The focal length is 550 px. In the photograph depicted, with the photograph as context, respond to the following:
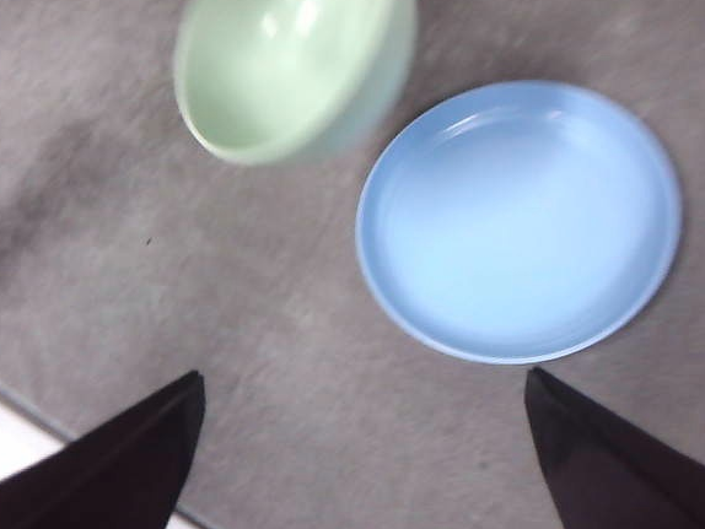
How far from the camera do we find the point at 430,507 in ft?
1.079

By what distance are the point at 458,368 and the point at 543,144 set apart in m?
0.175

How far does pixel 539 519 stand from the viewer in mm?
311

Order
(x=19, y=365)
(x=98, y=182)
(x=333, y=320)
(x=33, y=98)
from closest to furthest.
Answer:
(x=333, y=320), (x=19, y=365), (x=98, y=182), (x=33, y=98)

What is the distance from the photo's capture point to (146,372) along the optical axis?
1.370 ft

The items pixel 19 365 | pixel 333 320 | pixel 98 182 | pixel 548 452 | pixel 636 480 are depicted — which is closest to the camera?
pixel 636 480

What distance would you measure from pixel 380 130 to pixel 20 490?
0.394 meters

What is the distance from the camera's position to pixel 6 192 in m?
0.535

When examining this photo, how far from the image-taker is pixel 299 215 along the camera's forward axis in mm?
432

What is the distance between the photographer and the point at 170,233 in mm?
460

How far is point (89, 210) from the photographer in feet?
1.627

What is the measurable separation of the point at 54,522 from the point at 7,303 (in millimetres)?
480

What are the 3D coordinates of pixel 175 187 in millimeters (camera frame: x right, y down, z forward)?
(-152, -67, 479)

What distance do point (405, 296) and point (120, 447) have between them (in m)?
0.293

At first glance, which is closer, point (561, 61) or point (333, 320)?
point (333, 320)

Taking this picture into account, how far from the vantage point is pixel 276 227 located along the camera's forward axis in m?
0.434

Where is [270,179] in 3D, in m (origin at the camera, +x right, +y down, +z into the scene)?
(-0.067, -0.069, 0.453)

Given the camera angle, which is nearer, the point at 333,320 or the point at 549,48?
the point at 333,320

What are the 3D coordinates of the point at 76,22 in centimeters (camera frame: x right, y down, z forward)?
(-30.0, -26.4, 60.8)

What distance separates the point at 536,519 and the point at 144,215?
37.3cm

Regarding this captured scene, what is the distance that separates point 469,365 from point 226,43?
24.8 centimetres

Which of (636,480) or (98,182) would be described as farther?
(98,182)

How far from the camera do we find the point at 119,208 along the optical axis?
1.598ft
